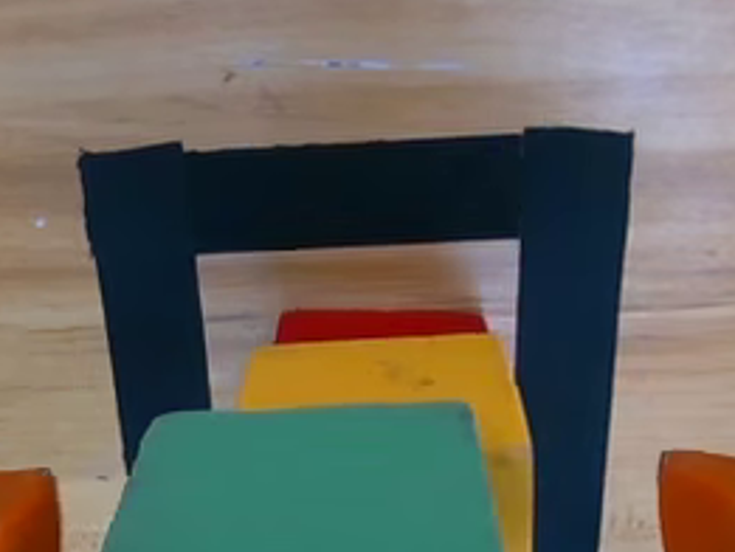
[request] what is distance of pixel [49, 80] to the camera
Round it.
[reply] About 21 centimeters.
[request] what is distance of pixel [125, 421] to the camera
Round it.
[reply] About 23 centimeters.
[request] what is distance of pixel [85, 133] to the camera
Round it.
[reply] About 21 centimeters.
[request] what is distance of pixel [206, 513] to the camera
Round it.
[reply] About 12 centimeters.
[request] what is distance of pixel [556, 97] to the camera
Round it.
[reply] About 21 centimeters.
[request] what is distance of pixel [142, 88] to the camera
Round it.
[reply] About 21 centimeters.
